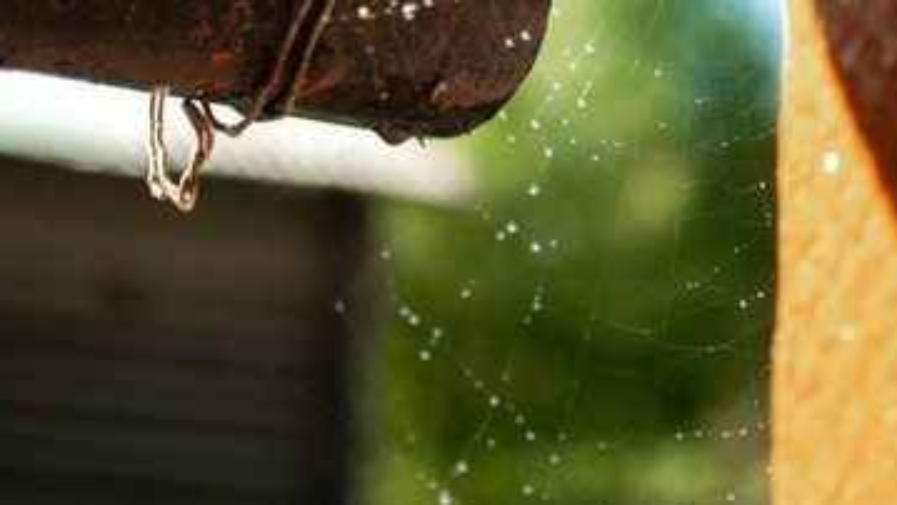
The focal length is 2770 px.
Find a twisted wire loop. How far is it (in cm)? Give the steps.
Position in the image: (161, 153)
Endpoints: (163, 86), (181, 211)
Apparent size = √((181 - 163)² + (211 - 86)²) = 126 px
Real size ≈ 3.1 cm
Depth = focal length · real size / apparent size = 2770 · 3.1 / 126 = 68.2 cm
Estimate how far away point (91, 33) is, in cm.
59.7
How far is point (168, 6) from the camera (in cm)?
60.8
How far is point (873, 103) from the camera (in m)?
0.55
